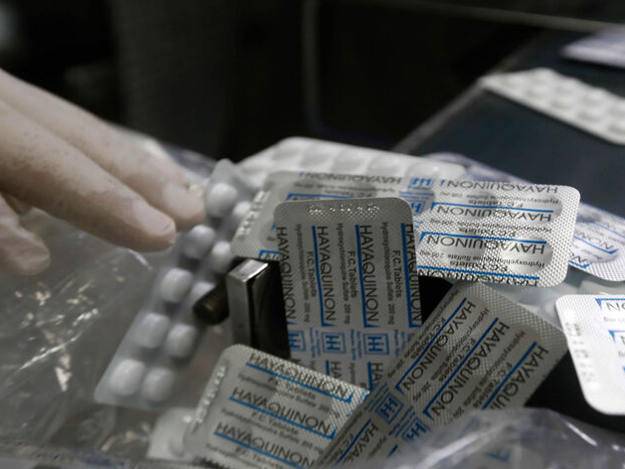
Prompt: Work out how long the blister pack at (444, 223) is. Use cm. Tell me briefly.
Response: The real-world length of the blister pack at (444, 223) comes to approximately 10.0 centimeters.

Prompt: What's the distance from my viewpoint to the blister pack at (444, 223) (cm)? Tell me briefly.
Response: Along the camera's viewing axis, the blister pack at (444, 223) is 26.1 centimeters out.

